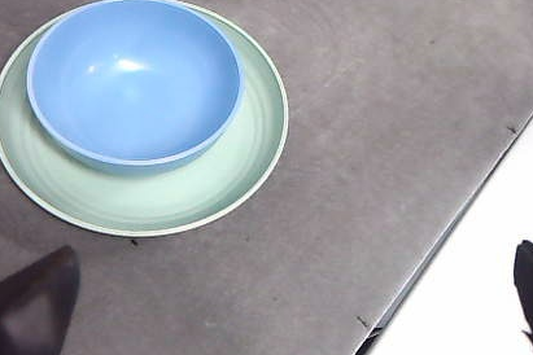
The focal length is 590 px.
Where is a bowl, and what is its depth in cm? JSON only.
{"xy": [132, 79], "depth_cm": 43.9}
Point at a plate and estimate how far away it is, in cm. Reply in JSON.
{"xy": [225, 183], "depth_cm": 41.6}
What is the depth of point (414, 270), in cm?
41.6
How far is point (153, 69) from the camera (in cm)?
44.5
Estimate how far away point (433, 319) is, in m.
0.40
